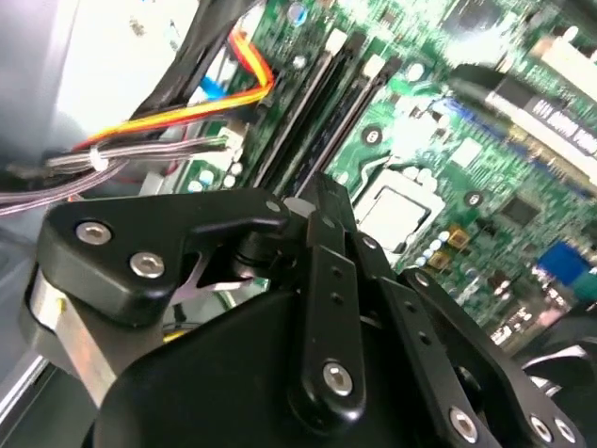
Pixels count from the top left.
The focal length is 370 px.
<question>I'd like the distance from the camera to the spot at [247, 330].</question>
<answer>It's about 3.0 inches away.</answer>
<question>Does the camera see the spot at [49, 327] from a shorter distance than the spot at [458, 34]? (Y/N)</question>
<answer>Y.</answer>
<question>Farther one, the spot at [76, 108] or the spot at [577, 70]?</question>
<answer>The spot at [76, 108] is the farther one.</answer>
